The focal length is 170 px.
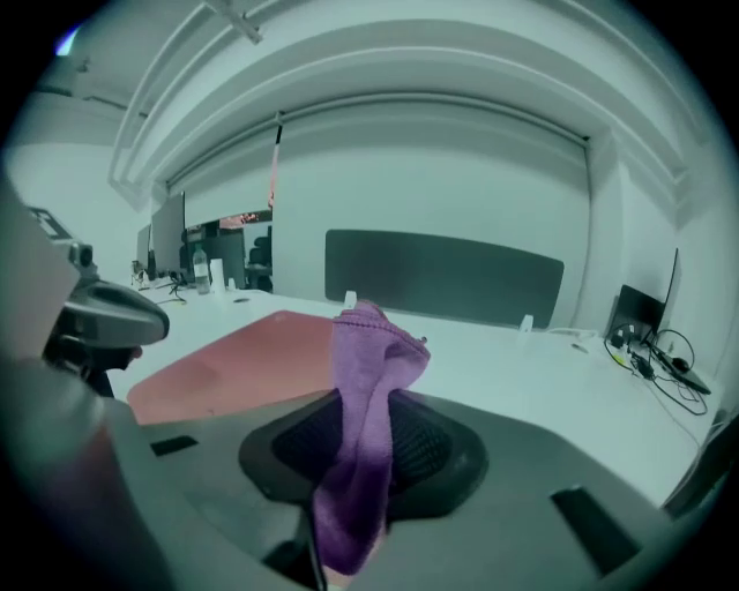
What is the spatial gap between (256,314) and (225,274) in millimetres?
432

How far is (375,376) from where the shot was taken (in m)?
0.10

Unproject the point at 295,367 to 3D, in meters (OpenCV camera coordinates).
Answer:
(-0.125, 0.112, 0.271)

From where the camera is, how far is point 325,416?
0.08 metres

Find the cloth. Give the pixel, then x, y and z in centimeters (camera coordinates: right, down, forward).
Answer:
(363, 427), at (-0.4, 7.6, 9.1)

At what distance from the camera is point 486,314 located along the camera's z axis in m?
0.48

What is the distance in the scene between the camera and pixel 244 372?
23.8 cm

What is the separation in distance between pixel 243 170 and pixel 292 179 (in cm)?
45.2

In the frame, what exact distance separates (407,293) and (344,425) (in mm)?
463

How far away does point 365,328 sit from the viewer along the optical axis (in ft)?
0.34

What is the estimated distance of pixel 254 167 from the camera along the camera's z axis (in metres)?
0.80

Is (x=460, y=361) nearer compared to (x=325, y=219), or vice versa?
(x=460, y=361)

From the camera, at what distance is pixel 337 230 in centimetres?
51.7

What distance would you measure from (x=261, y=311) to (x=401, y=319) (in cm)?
43.1

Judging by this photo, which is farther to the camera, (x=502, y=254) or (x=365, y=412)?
(x=502, y=254)

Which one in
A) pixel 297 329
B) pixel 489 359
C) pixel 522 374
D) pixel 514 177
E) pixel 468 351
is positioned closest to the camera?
pixel 522 374

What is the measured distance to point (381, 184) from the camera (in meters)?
0.69

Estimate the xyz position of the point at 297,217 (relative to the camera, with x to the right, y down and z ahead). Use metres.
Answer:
(-0.375, -0.438, 0.822)
